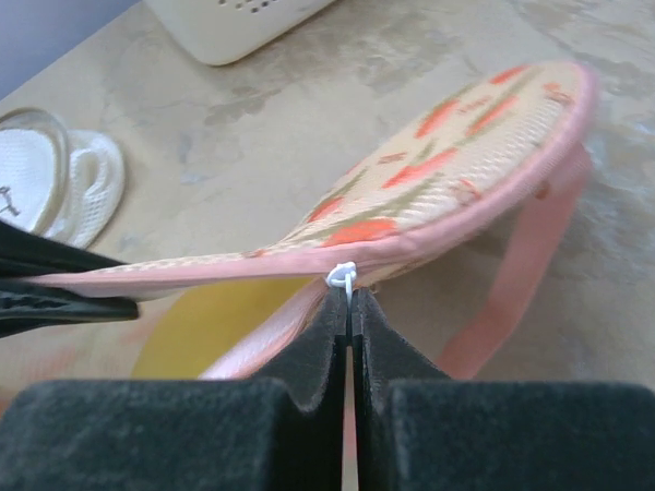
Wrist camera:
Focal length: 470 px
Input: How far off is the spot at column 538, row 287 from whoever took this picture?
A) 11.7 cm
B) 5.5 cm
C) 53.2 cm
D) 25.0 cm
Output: D
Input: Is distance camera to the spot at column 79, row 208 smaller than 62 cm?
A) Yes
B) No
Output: A
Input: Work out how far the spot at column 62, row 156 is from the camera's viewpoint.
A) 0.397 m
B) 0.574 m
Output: A
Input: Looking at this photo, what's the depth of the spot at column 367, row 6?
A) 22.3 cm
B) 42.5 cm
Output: B
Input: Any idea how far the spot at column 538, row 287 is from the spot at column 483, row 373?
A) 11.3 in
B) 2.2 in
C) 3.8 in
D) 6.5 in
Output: B
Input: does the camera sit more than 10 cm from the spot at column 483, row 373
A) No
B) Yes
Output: B
